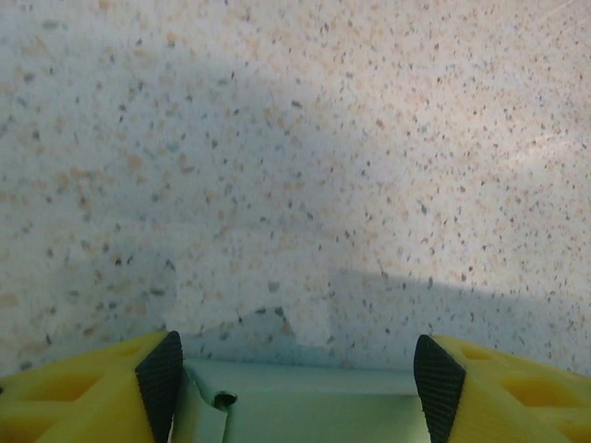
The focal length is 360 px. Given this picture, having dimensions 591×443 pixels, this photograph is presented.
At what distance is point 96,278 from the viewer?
0.336ft

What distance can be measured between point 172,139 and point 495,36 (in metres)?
0.192

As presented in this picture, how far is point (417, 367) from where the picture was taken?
0.093 m

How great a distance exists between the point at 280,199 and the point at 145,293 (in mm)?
54

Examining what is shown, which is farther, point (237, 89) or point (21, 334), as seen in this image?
point (237, 89)

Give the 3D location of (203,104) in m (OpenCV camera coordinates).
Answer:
(-0.032, -0.040, 0.123)

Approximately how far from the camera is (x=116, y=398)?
6.2 centimetres

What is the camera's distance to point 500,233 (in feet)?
0.582

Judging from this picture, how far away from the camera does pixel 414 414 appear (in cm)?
9.9

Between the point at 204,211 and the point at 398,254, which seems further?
the point at 398,254

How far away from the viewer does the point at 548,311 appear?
0.603 ft

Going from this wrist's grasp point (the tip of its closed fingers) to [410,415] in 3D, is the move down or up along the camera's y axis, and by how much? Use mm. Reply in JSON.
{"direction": "down", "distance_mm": 19}

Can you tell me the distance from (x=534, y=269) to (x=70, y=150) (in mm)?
211

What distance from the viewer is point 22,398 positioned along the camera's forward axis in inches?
2.37

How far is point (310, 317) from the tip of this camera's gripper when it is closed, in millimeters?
35

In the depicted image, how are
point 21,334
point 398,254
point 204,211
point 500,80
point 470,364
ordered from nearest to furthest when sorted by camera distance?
point 470,364 < point 21,334 < point 204,211 < point 398,254 < point 500,80

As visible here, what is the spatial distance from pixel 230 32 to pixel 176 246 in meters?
0.081

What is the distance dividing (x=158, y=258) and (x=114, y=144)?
3.8 centimetres

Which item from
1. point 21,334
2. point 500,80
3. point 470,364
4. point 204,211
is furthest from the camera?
point 500,80

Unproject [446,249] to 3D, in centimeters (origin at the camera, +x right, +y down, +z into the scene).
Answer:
(6.8, 1.3, 16.1)

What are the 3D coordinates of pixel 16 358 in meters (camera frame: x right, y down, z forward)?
(-0.072, 0.036, 0.092)

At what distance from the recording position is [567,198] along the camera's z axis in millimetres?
207

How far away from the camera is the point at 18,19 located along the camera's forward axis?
0.104 metres

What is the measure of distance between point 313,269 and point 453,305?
2.79 inches

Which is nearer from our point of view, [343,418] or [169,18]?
[343,418]

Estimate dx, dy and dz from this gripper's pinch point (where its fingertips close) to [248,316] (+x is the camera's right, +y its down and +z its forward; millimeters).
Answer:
(-17, -3, 26)

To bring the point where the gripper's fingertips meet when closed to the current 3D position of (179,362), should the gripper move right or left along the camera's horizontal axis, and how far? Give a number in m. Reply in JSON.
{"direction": "left", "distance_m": 0.031}
